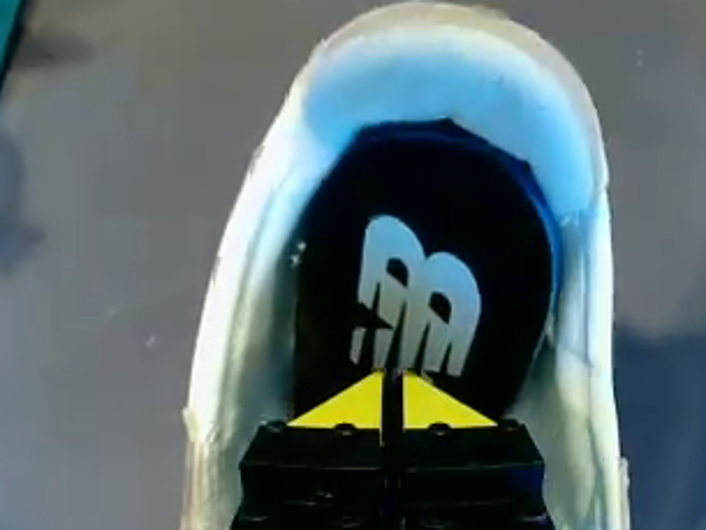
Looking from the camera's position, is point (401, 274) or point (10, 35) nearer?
point (401, 274)

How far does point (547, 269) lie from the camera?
0.089 meters

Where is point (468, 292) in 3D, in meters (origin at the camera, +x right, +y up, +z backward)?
(0.024, -0.006, -0.099)

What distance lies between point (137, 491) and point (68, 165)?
0.152 metres

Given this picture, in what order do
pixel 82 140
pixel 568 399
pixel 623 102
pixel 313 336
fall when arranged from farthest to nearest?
pixel 82 140
pixel 623 102
pixel 313 336
pixel 568 399

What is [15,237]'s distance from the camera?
0.643ft

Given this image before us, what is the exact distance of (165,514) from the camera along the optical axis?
195 mm

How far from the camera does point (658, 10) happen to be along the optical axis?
0.161 meters

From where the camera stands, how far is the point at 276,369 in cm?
11.3

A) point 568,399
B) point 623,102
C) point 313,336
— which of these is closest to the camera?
point 568,399

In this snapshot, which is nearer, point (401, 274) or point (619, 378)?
point (401, 274)

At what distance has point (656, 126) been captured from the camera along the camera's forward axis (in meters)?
0.164

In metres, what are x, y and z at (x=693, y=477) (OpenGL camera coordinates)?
(0.151, -0.106, -0.170)

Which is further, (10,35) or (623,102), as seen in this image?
(10,35)

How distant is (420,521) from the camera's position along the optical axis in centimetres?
6.9

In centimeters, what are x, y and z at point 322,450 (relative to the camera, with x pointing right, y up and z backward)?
(-0.6, -3.3, -8.2)

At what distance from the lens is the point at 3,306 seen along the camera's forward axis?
19.9 centimetres

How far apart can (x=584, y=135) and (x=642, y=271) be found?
0.440 ft

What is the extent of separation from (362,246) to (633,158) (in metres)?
0.131

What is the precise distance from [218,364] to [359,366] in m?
0.036

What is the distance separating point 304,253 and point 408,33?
0.057m

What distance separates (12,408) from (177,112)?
17.7cm

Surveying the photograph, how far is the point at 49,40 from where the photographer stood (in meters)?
0.190
